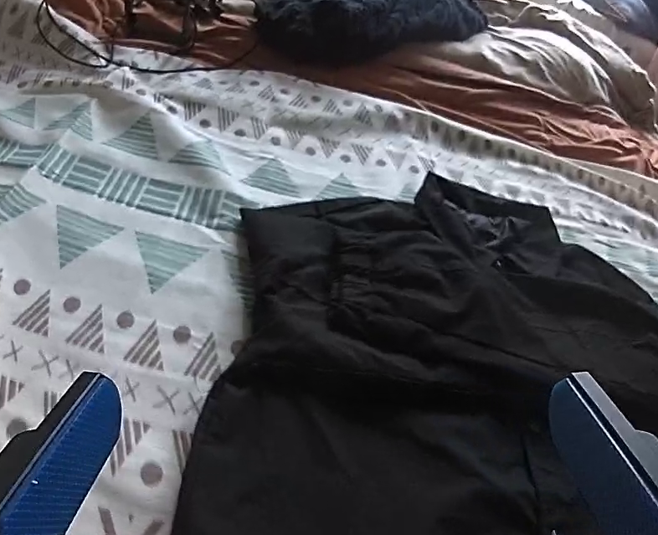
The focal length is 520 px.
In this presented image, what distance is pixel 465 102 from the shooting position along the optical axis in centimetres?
81.8

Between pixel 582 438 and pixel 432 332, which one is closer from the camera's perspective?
pixel 582 438

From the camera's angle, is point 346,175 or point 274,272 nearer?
point 274,272

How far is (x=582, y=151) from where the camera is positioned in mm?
836

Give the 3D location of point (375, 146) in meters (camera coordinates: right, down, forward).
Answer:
(0.061, -0.159, 0.657)

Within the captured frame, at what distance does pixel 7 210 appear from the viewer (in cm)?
39.0

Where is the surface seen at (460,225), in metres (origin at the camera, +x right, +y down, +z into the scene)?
(0.142, -0.044, 0.538)

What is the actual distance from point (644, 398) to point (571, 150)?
1.852ft

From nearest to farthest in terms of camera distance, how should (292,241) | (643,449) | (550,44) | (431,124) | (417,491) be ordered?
(643,449) → (417,491) → (292,241) → (431,124) → (550,44)

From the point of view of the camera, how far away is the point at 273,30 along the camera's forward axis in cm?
74.5

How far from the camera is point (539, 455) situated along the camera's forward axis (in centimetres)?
35.9

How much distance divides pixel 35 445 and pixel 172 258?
35.7 centimetres

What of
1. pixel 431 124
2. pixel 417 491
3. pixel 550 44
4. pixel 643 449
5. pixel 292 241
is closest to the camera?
pixel 643 449

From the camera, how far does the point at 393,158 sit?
65.0 centimetres

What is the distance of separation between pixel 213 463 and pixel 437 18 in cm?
83.6

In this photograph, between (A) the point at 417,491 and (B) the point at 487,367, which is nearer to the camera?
(A) the point at 417,491

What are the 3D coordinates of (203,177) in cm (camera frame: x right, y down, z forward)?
(-13.0, -9.2, 51.2)

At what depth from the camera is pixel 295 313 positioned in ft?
1.26

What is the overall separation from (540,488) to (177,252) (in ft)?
1.16

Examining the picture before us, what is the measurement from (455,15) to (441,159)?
0.40 metres

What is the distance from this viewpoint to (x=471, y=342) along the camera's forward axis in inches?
15.92

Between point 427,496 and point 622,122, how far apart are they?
1.02m

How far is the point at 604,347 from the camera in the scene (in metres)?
0.45
